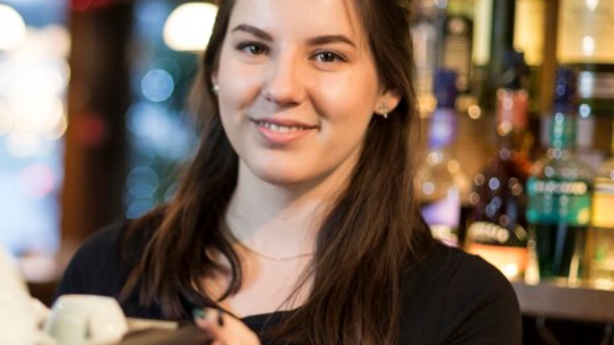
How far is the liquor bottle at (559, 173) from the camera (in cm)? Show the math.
Endpoints: (559, 68), (559, 280)
Actual span ~ 29.1 cm
Span in the image = 280 - 68 = 212 px
Focal length ~ 1340 px
Depth = focal length * actual span / span in the image = 1340 * 29.1 / 212 = 183.9 cm
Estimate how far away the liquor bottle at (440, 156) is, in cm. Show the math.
Endpoints: (454, 71), (436, 238)
Actual span ~ 26.3 cm
Span in the image = sqrt((454 - 436)**2 + (238 - 71)**2) = 168 px
Depth = focal length * actual span / span in the image = 1340 * 26.3 / 168 = 209.8 cm
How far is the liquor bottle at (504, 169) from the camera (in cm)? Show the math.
Endpoints: (511, 49), (510, 280)
Actual span ~ 33.7 cm
Span in the image = sqrt((511 - 510)**2 + (280 - 49)**2) = 231 px
Depth = focal length * actual span / span in the image = 1340 * 33.7 / 231 = 195.5 cm
